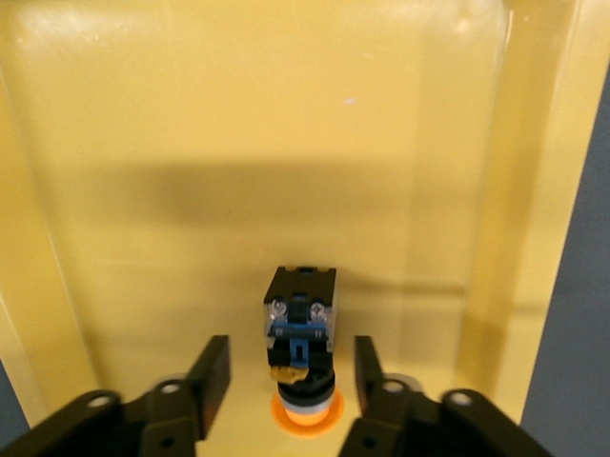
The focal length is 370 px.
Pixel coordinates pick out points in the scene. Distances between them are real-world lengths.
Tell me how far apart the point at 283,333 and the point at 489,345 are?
10.0 centimetres

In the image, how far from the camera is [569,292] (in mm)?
176

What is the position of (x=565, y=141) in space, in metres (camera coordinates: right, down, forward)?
(0.093, -0.032, 0.131)

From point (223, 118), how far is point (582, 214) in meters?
0.165

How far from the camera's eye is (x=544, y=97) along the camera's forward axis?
5.15 inches

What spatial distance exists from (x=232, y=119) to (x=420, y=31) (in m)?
0.085

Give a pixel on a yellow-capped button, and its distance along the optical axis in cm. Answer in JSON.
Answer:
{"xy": [300, 343], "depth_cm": 15.3}

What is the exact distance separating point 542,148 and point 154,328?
0.209 metres

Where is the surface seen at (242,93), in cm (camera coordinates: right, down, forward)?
(-2.8, -5.9, 15.8)

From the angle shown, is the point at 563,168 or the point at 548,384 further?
the point at 548,384

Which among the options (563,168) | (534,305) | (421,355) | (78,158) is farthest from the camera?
(421,355)

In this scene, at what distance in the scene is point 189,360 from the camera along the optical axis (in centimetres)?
21.7

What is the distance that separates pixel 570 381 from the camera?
194 millimetres

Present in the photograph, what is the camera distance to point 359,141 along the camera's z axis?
16.0 cm

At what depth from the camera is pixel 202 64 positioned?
0.155 metres

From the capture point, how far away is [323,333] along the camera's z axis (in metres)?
0.150

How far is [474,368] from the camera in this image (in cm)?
18.8

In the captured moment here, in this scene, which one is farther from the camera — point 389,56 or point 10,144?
point 10,144
